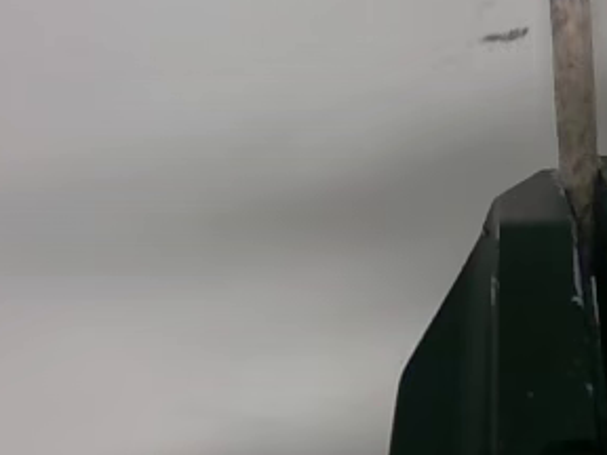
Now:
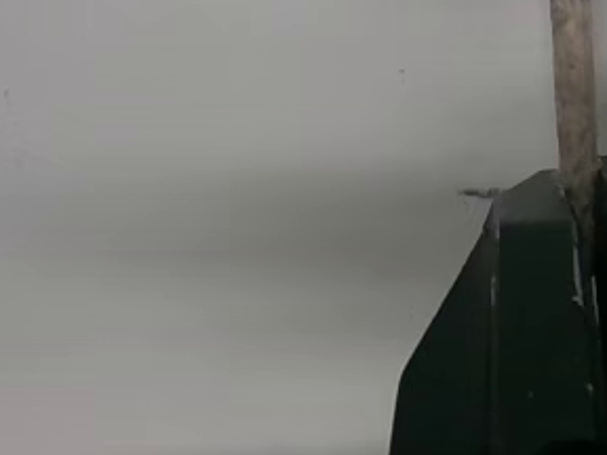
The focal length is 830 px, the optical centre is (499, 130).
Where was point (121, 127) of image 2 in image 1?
[139, 41]
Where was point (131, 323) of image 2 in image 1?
[186, 226]
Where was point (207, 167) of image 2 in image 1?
[232, 63]
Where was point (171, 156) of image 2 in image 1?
[195, 60]
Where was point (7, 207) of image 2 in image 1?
[40, 139]
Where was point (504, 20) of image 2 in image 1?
out of view
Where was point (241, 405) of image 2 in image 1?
[309, 284]
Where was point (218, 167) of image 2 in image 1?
[243, 61]
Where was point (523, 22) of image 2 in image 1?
out of view
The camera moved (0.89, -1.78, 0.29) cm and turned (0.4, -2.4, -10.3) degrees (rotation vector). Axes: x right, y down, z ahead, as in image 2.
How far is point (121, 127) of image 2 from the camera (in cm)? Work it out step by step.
In image 1: (139, 41)
Lens distortion: small
Corrected for the turn = (139, 41) rotated by (-0.4, 2.4, 10.3) degrees = (200, -10)
Shift in y = -10 - 127 = -137 px
Pixels from centre = -10 - 130 = -140 px
Depth = (focal length * move down - pixels from centre * move ahead) / shift = (830 * (-1.78) - (-140) * 0.29) / (-137) = (-1477.4 - (-40.6)) / (-137) = -1436.8 / (-137) = 10.5 cm
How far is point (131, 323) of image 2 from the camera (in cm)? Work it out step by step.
In image 1: (186, 226)
Lens distortion: small
Corrected for the turn = (186, 226) rotated by (-0.4, 2.4, 10.3) degrees = (212, 177)
Shift in y = 177 - 323 = -146 px
Pixels from centre = 177 - 130 = 47 px
Depth = (focal length * move down - pixels from centre * move ahead) / shift = (830 * (-1.78) - 47 * 0.29) / (-146) = (-1477.4 - 13.63) / (-146) = -1491.03 / (-146) = 10.2 cm
